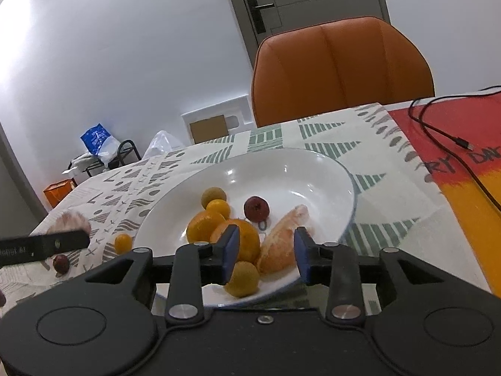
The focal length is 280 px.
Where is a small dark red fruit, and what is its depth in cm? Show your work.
Position in the image: (257, 208)
Edges: (244, 204), (268, 215)
Apparent size = √((268 - 244)² + (215 - 204)²) = 26 px
True size ≈ 2.5 cm
Distance from the camera = focal length × true size / apparent size = 280 × 2.5 / 26 = 26.9 cm
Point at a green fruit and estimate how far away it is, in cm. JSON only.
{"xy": [214, 197], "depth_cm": 29.3}
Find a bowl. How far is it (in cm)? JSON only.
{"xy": [339, 176], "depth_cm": 24.0}
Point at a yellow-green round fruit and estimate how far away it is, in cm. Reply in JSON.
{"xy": [243, 279], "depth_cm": 18.4}
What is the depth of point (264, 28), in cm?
149.1
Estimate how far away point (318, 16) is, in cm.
143.3
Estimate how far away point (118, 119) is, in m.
1.82
